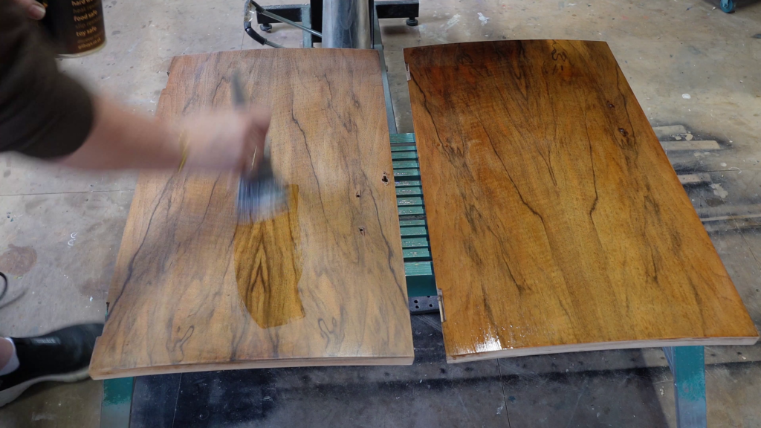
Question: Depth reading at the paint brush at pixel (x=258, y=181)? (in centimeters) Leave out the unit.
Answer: 97.5

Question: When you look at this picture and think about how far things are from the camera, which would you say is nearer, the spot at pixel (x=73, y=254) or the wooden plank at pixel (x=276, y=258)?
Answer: wooden plank at pixel (x=276, y=258)

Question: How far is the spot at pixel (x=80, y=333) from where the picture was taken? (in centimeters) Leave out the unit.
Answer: 122.9

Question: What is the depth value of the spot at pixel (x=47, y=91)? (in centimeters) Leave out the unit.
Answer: 66.9

